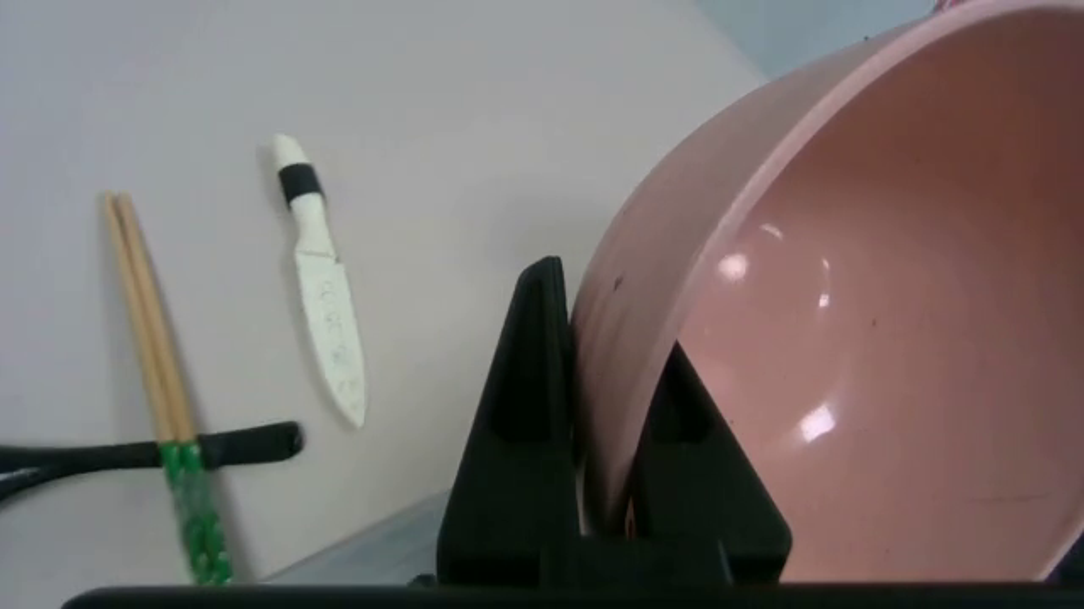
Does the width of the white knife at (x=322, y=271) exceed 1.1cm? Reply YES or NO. YES
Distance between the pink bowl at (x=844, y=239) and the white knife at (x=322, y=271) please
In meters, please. 0.280m
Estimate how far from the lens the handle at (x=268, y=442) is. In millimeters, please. 273mm
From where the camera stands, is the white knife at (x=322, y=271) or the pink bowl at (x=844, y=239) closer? The pink bowl
